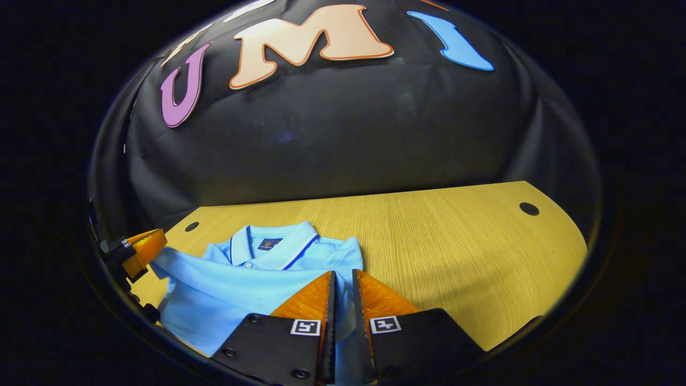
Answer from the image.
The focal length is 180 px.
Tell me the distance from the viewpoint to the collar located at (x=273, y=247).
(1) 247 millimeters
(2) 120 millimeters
1

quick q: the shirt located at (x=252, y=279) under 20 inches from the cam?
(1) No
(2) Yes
2

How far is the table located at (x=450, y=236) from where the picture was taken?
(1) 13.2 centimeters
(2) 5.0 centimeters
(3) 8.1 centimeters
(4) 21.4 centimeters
4

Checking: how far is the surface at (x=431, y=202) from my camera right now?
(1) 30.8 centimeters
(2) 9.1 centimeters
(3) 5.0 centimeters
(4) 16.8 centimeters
1

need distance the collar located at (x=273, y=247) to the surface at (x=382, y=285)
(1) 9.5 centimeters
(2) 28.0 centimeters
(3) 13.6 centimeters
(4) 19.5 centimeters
4

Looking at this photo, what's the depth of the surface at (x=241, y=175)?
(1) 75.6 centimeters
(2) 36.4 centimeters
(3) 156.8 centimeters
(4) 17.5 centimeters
2

